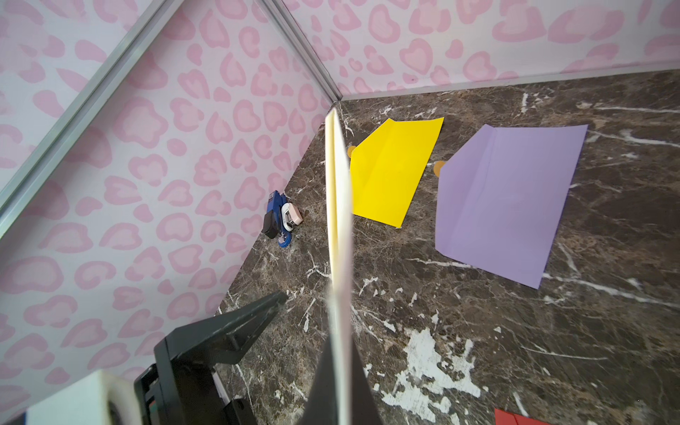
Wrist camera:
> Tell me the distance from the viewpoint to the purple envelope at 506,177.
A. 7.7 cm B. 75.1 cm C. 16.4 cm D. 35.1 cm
D
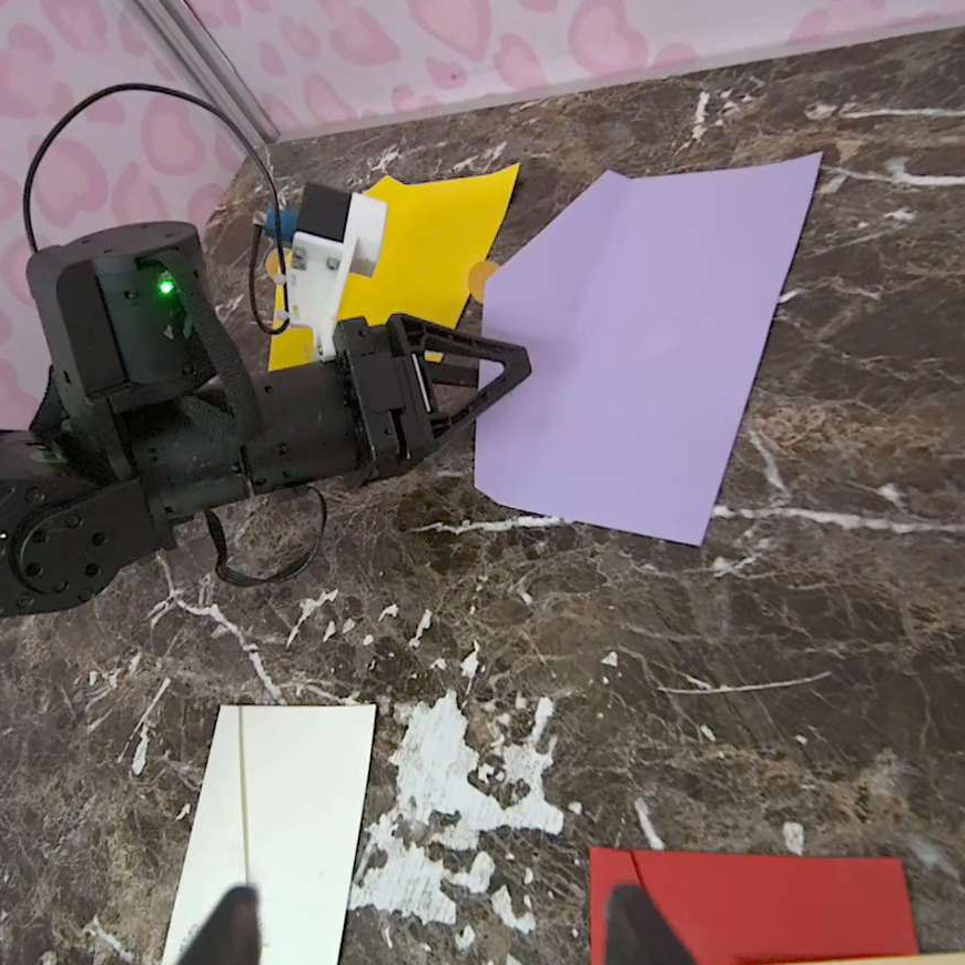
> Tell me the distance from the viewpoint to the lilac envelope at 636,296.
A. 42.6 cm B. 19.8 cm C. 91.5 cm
A
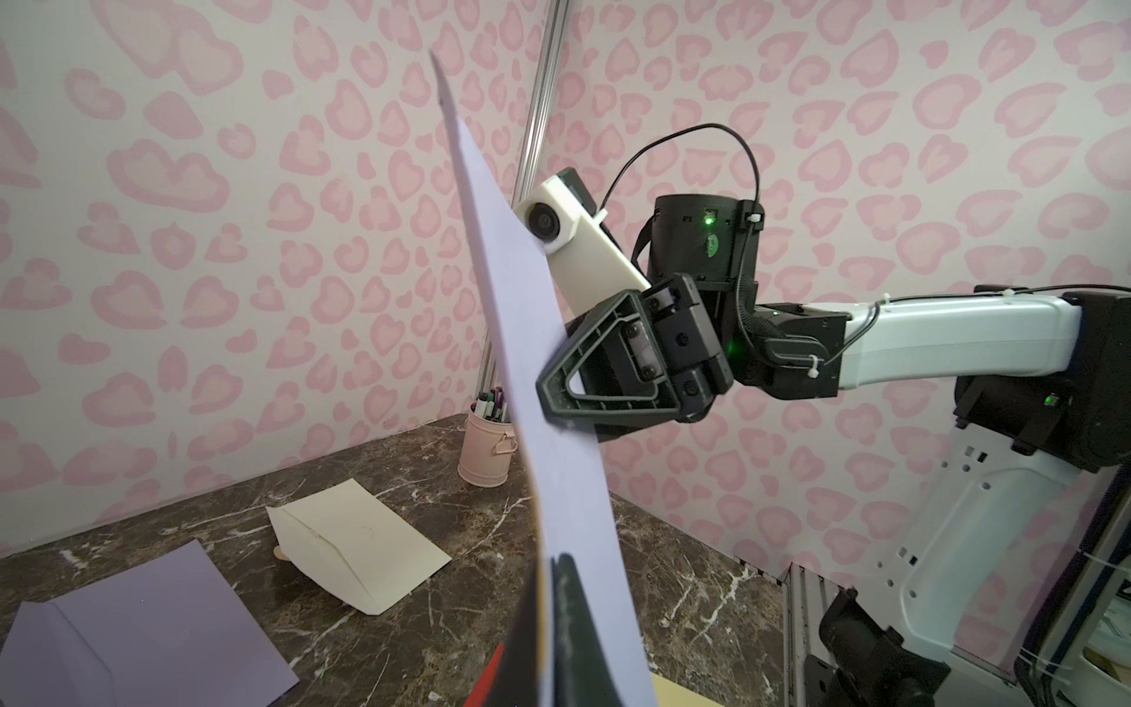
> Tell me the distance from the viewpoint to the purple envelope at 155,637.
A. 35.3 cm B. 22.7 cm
A
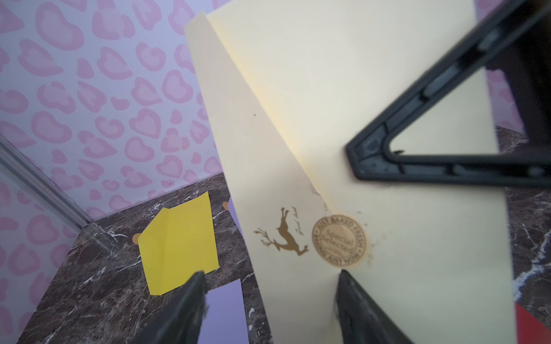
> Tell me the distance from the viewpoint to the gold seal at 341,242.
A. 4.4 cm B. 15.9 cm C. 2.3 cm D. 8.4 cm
D
